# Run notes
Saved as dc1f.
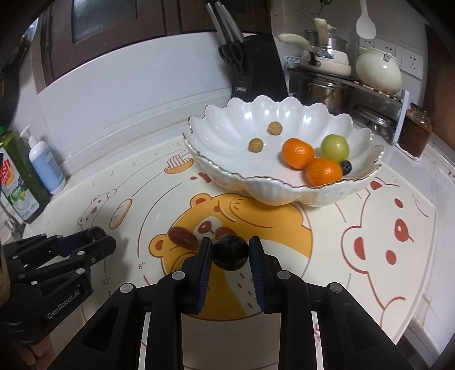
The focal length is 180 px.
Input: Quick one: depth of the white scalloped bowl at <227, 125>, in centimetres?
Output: About 30 cm.
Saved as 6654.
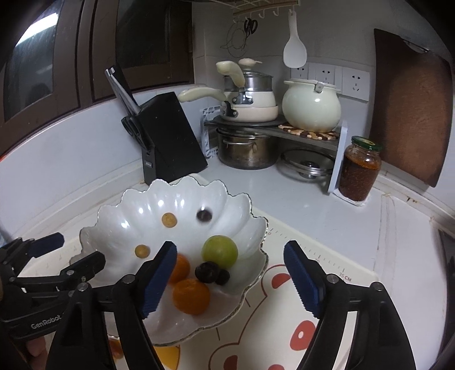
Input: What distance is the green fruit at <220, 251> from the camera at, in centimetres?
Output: About 21 cm.
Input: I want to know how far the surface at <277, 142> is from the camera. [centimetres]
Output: About 48 cm.
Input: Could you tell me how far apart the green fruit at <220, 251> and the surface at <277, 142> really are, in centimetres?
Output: About 38 cm.
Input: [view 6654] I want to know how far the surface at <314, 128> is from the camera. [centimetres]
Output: About 36 cm.
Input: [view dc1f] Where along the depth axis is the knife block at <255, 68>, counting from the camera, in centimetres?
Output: About 34 cm.
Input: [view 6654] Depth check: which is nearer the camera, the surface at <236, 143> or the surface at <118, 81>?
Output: The surface at <118, 81>.
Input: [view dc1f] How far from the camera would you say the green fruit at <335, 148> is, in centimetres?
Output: About 21 cm.
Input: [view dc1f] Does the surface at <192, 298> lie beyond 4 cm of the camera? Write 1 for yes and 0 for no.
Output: 1
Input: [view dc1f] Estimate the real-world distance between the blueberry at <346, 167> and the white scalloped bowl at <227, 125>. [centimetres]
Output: About 21 cm.
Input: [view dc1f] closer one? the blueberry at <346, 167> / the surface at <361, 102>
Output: The blueberry at <346, 167>.
